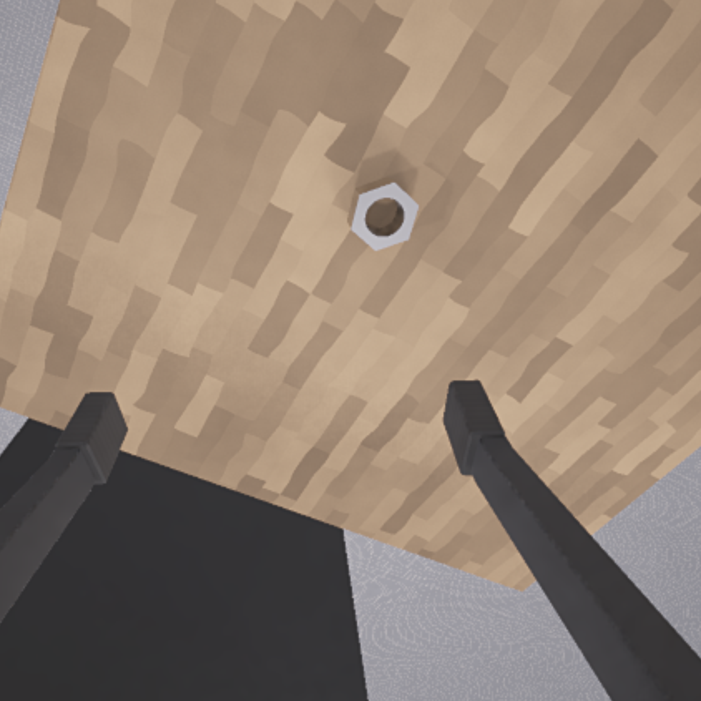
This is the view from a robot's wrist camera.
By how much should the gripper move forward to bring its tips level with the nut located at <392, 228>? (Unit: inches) The nut located at <392, 228>: 5.9 inches.
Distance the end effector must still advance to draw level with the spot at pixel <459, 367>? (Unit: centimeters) 14.9 centimeters forward.
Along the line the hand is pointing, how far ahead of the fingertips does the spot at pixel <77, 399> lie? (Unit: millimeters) 133 millimeters along the approach axis.
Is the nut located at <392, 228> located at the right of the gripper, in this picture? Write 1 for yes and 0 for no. 1
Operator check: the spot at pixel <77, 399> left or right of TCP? The answer is left.
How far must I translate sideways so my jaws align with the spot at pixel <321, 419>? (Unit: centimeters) 1.9 centimeters to the right, more or less.
